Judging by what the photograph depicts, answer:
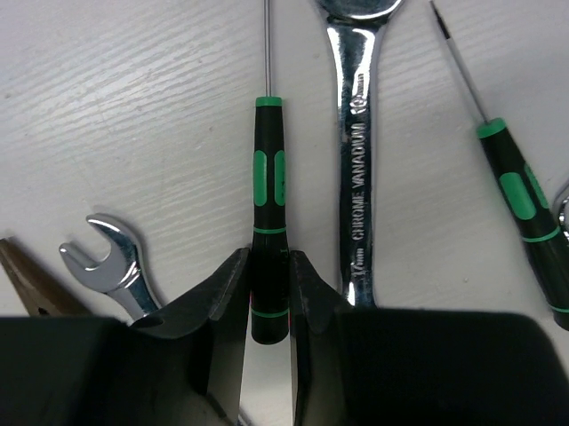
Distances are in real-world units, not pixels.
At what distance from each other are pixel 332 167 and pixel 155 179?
7.1 cm

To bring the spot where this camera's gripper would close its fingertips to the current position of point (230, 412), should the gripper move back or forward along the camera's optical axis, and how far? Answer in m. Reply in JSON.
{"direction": "back", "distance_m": 0.059}

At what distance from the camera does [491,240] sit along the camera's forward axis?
14.6 cm

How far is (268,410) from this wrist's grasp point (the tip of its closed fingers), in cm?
8.3

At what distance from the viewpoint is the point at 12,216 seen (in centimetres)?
14.4

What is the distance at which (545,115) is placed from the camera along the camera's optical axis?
13.1 cm

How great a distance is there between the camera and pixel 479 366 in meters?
0.03

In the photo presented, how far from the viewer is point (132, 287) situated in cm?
15.1

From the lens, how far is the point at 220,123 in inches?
5.22

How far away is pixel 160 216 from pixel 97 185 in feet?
0.09

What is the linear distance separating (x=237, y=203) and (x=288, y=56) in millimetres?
59

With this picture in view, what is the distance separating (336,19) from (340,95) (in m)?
0.03

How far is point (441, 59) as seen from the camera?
125 mm

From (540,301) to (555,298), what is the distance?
0.01 meters

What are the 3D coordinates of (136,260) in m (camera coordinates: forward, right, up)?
(0.147, -0.061, -0.018)

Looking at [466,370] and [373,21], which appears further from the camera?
[373,21]

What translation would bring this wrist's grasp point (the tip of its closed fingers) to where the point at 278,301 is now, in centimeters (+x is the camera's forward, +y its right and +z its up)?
(-0.6, 0.4, -1.7)

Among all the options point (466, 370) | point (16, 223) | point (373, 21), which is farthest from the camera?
point (16, 223)

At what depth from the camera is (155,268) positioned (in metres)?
0.15

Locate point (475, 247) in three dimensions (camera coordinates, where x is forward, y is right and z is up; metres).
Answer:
(0.147, 0.082, -0.012)

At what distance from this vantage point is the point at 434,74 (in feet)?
0.42

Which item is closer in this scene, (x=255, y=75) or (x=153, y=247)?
(x=255, y=75)

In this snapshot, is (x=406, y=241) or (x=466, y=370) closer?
(x=466, y=370)

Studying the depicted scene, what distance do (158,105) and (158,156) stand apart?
0.02 meters

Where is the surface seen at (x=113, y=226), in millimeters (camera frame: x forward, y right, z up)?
(143, -69, -3)

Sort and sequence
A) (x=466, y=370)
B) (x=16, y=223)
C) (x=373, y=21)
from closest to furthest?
(x=466, y=370) < (x=373, y=21) < (x=16, y=223)

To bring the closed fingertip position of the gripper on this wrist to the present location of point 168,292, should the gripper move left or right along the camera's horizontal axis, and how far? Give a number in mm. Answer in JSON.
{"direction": "left", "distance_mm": 45}
